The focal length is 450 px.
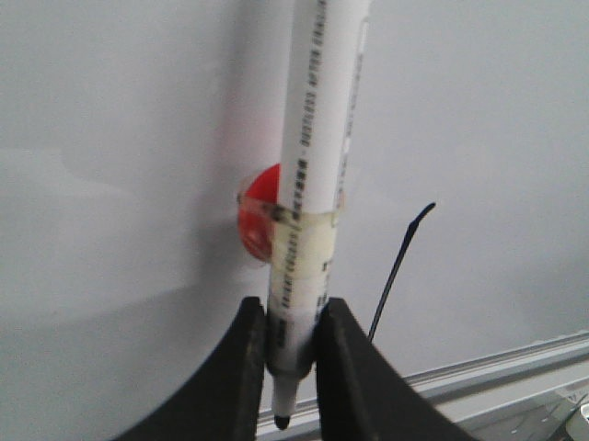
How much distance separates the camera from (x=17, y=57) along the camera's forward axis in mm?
94

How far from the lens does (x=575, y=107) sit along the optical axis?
17.3 cm

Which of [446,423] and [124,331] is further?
[124,331]

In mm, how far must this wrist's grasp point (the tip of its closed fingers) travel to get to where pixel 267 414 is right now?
105

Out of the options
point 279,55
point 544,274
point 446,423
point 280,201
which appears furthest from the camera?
point 544,274

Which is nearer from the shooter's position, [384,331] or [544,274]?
[384,331]

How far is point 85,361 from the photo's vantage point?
0.473 ft

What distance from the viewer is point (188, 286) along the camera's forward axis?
144mm

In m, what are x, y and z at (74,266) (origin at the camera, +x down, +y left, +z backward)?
(0.018, 0.060, -0.124)

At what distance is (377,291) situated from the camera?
0.186 meters

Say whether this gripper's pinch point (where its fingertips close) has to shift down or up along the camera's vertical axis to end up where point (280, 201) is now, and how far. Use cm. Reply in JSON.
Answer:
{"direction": "up", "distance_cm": 3.3}

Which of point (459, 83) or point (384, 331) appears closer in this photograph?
point (459, 83)

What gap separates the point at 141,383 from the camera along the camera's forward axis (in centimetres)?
16.0

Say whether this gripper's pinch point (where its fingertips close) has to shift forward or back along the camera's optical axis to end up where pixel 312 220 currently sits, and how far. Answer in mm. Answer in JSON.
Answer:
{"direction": "back", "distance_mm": 26}

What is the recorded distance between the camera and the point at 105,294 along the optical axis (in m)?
0.133

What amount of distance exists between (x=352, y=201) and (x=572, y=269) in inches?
6.44

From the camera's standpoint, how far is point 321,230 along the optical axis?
0.092m

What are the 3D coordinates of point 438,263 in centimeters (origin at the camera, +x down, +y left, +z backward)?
(2.6, -6.0, -19.2)

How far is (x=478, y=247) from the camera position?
0.646 feet

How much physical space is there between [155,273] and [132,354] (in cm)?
3.4

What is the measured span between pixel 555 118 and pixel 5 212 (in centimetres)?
18.0

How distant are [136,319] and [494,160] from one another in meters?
0.137

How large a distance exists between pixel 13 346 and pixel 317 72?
117mm

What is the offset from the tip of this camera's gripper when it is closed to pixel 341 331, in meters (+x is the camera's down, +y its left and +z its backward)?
(-0.006, -0.010, 0.022)

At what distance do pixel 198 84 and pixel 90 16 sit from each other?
0.027 metres

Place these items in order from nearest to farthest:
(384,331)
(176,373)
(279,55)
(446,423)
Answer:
(446,423), (279,55), (176,373), (384,331)

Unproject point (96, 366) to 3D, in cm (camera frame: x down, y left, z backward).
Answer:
(5.3, 6.4, -14.7)
